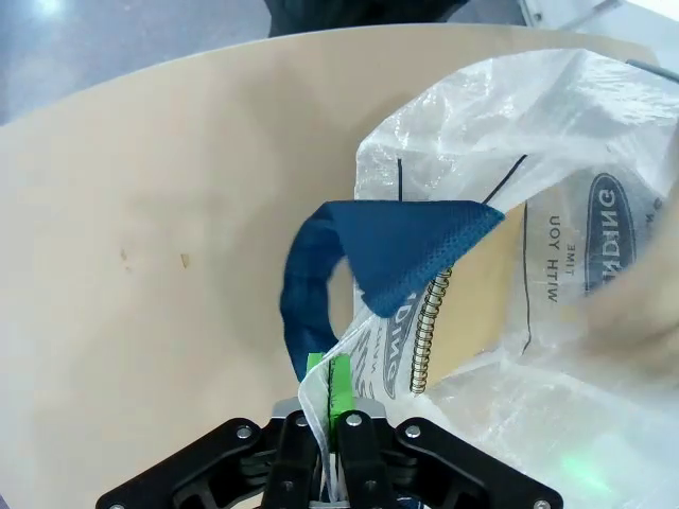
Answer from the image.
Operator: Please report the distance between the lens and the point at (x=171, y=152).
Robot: About 21.4 centimeters.
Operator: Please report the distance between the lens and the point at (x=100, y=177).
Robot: About 20.3 centimeters.
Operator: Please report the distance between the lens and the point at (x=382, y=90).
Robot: About 24.5 centimeters.
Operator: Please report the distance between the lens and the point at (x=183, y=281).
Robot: About 22.4 centimeters.
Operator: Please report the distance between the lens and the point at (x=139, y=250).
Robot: About 21.5 centimeters.
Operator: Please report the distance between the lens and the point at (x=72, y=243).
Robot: About 20.2 centimeters.
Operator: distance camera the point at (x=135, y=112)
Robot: About 20.4 centimeters.
